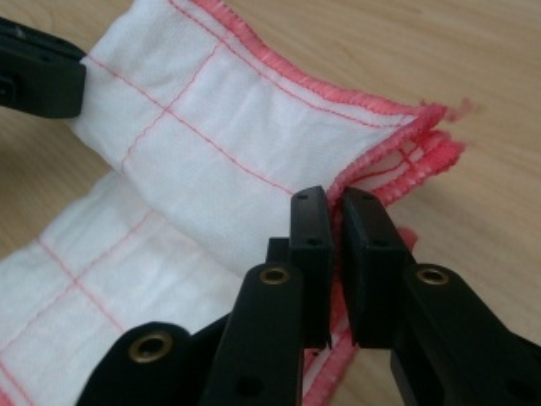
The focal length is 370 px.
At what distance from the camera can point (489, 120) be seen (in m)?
0.18

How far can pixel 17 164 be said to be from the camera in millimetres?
215

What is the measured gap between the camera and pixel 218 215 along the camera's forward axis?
119mm

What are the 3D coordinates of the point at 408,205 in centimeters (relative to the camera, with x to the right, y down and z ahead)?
(6.2, 0.1, 16.1)

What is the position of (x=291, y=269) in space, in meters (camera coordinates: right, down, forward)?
(0.004, 0.013, 0.072)

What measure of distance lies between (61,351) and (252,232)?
0.324 feet

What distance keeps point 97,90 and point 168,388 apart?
0.12 meters

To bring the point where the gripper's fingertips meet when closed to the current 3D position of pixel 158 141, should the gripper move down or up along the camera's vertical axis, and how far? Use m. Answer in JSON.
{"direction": "up", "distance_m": 0.029}

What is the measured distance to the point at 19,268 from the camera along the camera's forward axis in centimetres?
17.2

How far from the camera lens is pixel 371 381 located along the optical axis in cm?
12.6

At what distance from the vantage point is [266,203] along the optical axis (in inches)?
4.52

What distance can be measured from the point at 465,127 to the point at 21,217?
0.23 meters

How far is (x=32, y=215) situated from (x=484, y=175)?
8.70 inches

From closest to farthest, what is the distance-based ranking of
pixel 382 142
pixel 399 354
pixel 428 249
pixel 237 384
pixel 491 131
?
pixel 237 384
pixel 399 354
pixel 382 142
pixel 428 249
pixel 491 131

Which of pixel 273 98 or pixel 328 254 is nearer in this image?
pixel 328 254

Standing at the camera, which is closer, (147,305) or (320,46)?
(147,305)

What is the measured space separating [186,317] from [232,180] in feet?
0.19

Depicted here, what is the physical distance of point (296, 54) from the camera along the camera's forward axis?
0.23 meters

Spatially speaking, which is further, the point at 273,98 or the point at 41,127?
the point at 41,127

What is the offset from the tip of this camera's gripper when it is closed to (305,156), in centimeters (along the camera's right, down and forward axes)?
(-0.5, -2.1, 0.6)

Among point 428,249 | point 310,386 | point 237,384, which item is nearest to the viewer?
point 237,384

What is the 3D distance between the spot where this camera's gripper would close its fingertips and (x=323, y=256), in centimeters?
3.8

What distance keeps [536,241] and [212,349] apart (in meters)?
0.14

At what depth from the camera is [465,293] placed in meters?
0.06

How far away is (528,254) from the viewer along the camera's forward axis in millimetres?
140

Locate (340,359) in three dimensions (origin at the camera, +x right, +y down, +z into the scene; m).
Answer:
(0.025, 0.056, 0.131)

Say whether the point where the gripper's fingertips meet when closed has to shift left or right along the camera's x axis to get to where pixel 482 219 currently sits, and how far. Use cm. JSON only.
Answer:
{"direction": "right", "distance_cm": 7.5}
